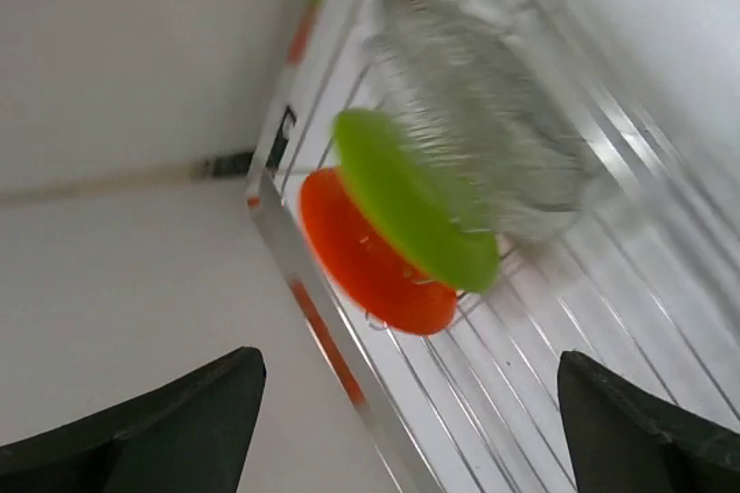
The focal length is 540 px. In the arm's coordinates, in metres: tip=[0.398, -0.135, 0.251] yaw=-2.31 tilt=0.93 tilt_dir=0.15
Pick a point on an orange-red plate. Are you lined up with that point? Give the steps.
Orange-red plate: pixel (357, 271)
Spot straight below the gripper: (720, 230)
Error right in the image ≈ -0.173 m
Error up in the image ≈ -0.034 m
Image right, in the arm's axes = (cos(yaw), sin(yaw)) = (cos(-2.31), sin(-2.31)) = (-0.674, -0.739)
Image up, in the arm's axes = (-sin(yaw), cos(yaw)) = (0.739, -0.674)
Move = error right * image right + error up * image up = -0.173 * (-0.674, -0.739) + (-0.034) * (0.739, -0.674) = (0.091, 0.151) m
New position = tip + move = (0.398, -0.135) + (0.091, 0.151) = (0.489, 0.016) m
Distance to move = sqrt(0.091^2 + 0.151^2) = 0.176 m
Lined up (within 0.02 m)? 0.176 >= 0.02, so no
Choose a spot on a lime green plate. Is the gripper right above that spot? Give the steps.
Lime green plate: pixel (410, 202)
Spot straight below the gripper: (720, 230)
Error right in the image ≈ -0.125 m
Error up in the image ≈ 0.015 m
Image right, in the arm's axes = (cos(yaw), sin(yaw)) = (cos(-2.31), sin(-2.31)) = (-0.674, -0.739)
Image up, in the arm's axes = (-sin(yaw), cos(yaw)) = (0.739, -0.674)
Move = error right * image right + error up * image up = -0.125 * (-0.674, -0.739) + 0.015 * (0.739, -0.674) = (0.095, 0.082) m
New position = tip + move = (0.398, -0.135) + (0.095, 0.082) = (0.493, -0.053) m
Distance to move = sqrt(0.095^2 + 0.082^2) = 0.125 m
Lined up (within 0.02 m)? 0.125 >= 0.02, so no
